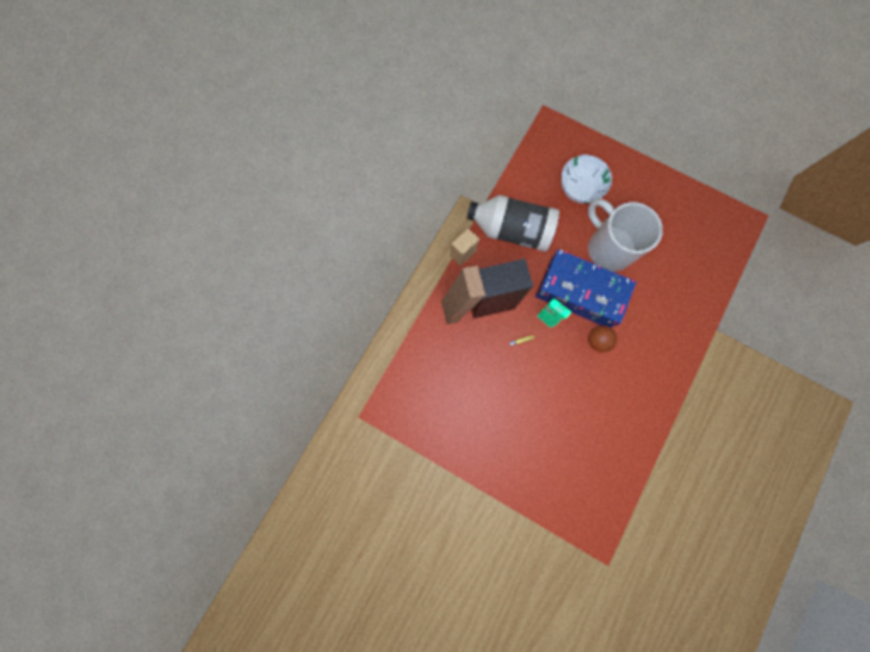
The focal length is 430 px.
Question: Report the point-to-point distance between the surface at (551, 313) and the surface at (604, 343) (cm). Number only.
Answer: 9.6

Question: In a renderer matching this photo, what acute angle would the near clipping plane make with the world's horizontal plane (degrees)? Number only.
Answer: 11

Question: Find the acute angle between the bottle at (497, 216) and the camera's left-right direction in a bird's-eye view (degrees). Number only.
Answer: 15

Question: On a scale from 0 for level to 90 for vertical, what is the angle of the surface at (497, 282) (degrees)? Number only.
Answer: 0

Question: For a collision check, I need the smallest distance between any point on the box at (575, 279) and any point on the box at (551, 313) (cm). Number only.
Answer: 1.9

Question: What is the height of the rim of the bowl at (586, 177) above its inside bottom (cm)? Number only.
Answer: 3.4

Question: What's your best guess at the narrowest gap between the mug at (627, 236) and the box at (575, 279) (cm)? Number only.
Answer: 2.0

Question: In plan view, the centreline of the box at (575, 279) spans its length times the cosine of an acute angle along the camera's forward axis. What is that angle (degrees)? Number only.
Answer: 65

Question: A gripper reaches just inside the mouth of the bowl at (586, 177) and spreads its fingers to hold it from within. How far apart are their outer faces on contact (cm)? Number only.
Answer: 7.9

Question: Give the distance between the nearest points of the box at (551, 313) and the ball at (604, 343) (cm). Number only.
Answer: 5.2

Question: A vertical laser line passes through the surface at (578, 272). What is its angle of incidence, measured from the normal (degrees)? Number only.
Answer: 0

